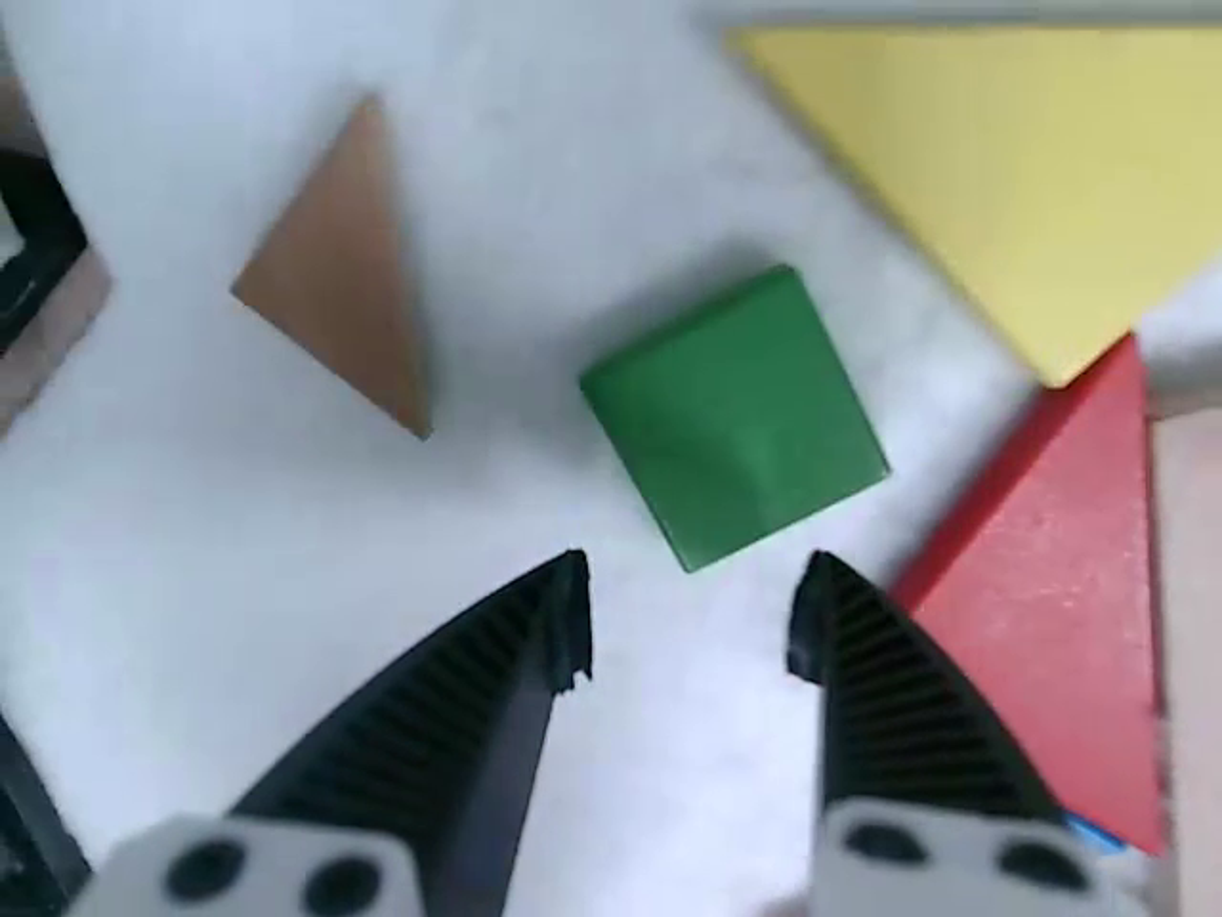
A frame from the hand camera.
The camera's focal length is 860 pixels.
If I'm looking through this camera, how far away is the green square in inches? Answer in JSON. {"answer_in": 5.1}
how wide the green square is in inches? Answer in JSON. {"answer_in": 1.4}
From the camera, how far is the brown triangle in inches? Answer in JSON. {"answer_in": 4.7}
